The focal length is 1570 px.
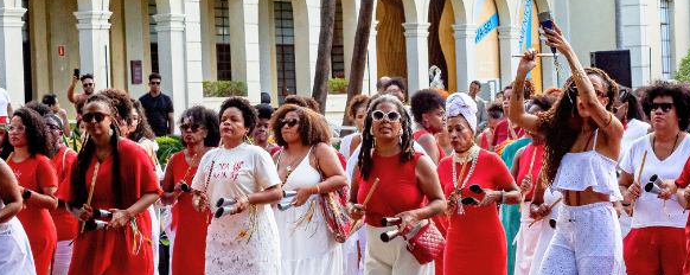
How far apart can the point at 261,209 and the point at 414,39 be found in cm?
2352

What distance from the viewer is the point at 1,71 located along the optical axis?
25117mm

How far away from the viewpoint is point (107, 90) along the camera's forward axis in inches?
422

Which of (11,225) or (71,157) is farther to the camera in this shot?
(71,157)

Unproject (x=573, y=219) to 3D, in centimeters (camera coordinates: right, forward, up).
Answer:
(112, 762, -40)

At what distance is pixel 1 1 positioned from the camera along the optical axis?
25252 mm

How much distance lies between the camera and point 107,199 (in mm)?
9075

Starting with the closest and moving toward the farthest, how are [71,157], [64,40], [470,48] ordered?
[71,157], [64,40], [470,48]

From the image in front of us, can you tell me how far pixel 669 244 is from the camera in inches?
329

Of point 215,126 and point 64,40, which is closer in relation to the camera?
point 215,126

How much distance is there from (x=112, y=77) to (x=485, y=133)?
1825cm

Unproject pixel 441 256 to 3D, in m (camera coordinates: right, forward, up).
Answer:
(0.59, 9.64, -0.73)

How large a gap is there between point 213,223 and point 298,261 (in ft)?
2.50

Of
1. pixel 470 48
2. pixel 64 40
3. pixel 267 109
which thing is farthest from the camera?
pixel 470 48

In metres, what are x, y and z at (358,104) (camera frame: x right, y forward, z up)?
(0.11, 12.35, 0.26)

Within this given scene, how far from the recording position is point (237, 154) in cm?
979

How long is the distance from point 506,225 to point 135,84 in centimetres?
2009

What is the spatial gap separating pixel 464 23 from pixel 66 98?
9599 millimetres

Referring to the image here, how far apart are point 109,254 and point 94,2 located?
720 inches

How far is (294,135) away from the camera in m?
10.2

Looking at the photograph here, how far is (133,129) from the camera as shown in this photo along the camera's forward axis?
10.5 metres

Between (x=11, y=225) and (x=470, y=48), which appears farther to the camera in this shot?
(x=470, y=48)

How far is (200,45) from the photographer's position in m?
30.3
